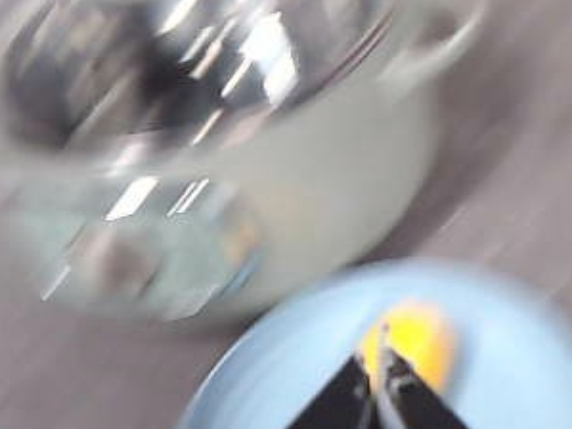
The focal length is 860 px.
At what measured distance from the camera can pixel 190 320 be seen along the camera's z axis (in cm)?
45.8

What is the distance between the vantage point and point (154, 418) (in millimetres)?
452

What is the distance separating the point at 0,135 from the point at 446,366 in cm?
23.6

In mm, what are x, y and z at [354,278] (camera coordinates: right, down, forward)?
(36, 34, 449)

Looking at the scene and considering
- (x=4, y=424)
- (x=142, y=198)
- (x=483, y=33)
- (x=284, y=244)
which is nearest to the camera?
(x=142, y=198)

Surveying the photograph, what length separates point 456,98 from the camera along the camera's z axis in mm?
564

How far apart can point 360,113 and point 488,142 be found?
151 mm

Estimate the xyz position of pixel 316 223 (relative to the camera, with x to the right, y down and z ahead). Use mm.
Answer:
(15, 4, 425)

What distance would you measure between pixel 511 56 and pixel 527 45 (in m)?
0.015

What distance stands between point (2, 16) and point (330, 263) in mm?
230

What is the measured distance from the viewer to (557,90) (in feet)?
1.787

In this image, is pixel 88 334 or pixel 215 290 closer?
pixel 215 290

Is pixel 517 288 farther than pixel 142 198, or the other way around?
pixel 517 288

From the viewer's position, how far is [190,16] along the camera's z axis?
0.553 m

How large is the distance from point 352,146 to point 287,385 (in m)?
0.125

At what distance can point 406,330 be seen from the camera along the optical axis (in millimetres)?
400

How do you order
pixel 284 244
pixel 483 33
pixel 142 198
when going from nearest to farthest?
pixel 142 198, pixel 284 244, pixel 483 33

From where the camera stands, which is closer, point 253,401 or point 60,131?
point 253,401

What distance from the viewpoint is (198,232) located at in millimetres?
400

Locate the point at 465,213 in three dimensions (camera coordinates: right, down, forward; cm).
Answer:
(10.4, -0.1, 49.4)

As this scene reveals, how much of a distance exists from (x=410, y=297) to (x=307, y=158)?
99 mm

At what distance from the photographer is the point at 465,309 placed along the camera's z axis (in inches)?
17.09

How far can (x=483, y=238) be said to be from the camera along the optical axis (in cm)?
47.8
